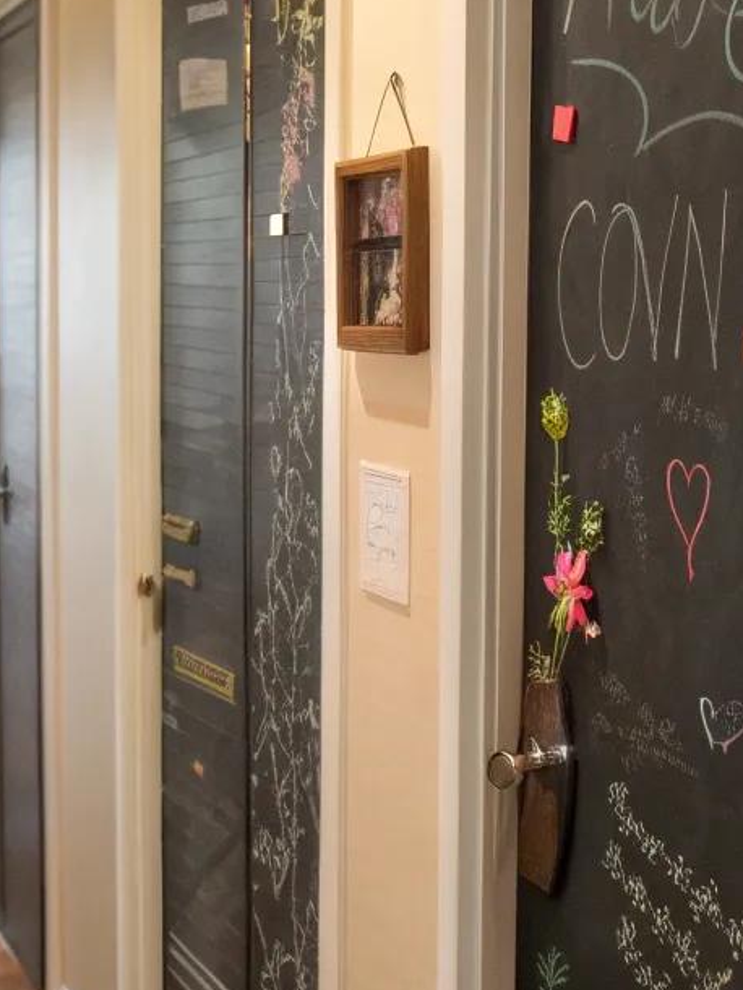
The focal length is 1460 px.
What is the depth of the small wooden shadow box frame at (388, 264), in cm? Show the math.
Edge pixels: (386, 153), (386, 355)
Physical size ≈ 22.3 cm
Apparent size = 355 - 153 = 202 px
Distance from the camera = focal length × physical size / apparent size = 1460 × 22.3 / 202 = 161.2 cm
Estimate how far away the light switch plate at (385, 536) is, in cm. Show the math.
Edge pixels: (385, 467), (385, 605)
Physical size ≈ 15.9 cm
Apparent size = 605 - 467 = 138 px
Distance from the camera = focal length × physical size / apparent size = 1460 × 15.9 / 138 = 168.2 cm
